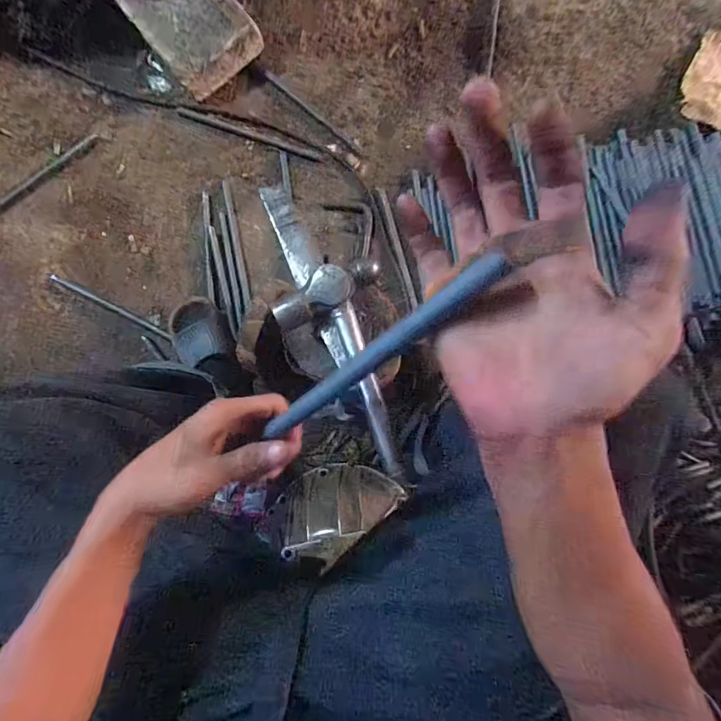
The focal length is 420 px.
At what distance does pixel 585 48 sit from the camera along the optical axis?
3.183ft

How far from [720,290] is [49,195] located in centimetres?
137.4

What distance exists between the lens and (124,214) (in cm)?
91.5

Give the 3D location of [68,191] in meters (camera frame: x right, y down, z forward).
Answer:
(-0.644, -0.373, 0.920)

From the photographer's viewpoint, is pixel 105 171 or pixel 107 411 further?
pixel 105 171

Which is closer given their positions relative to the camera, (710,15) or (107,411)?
(107,411)

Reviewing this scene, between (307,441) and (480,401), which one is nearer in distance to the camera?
(480,401)

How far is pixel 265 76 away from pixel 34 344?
770mm

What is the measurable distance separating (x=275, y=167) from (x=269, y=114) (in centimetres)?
12.9

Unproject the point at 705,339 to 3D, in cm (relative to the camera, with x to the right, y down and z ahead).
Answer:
(64.9, -3.9, 78.5)

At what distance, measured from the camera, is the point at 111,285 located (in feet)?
2.975

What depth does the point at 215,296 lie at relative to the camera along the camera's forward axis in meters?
0.873

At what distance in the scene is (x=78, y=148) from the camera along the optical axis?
3.042 ft

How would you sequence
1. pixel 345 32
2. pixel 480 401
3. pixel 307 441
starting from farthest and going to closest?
pixel 345 32
pixel 307 441
pixel 480 401

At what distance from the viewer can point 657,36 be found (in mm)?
972

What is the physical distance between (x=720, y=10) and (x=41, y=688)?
5.368ft

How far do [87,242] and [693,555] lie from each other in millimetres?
1355

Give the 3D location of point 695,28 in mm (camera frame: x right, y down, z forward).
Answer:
(782, -773, 971)

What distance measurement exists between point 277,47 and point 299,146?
23.5 centimetres

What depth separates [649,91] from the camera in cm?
95.8

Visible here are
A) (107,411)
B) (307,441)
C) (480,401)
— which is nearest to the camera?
(480,401)

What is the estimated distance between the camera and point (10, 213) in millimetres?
917

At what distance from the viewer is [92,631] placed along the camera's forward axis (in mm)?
290
